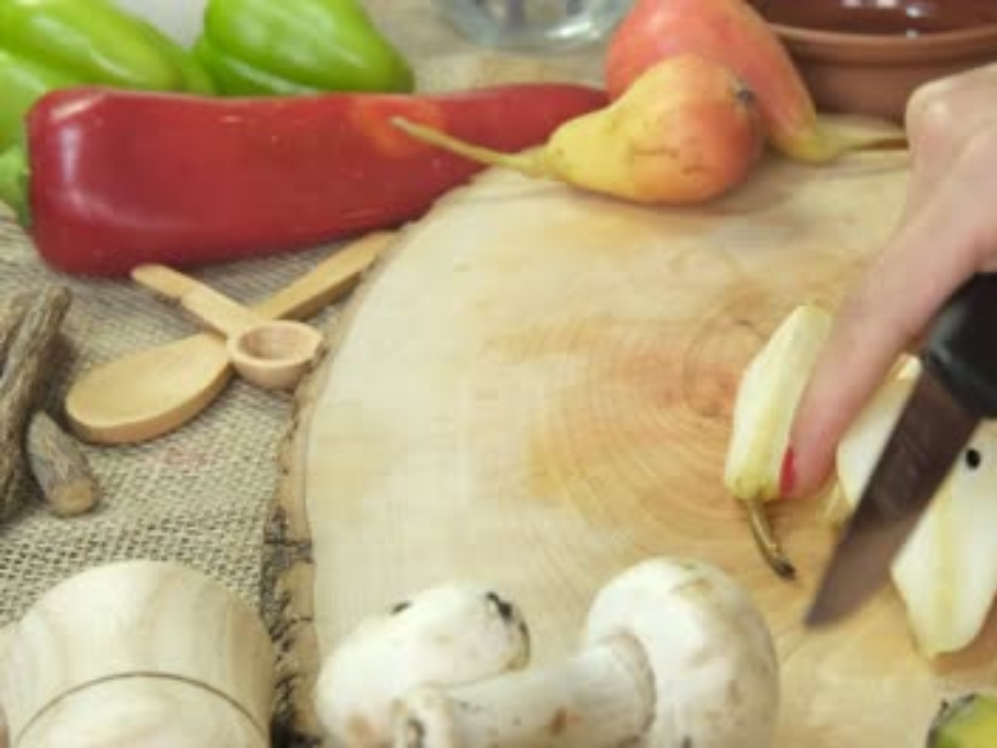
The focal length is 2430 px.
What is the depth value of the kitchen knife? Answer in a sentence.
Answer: The photo places the kitchen knife at a depth of 23.0 inches.
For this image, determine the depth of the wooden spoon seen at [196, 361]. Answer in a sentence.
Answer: The distance from the camera to the wooden spoon seen at [196, 361] is 30.8 inches.
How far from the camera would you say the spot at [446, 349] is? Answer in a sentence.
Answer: The z-distance from the camera to the spot at [446, 349] is 28.3 inches.
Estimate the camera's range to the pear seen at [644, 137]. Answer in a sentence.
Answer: The z-distance from the camera to the pear seen at [644, 137] is 30.7 inches.
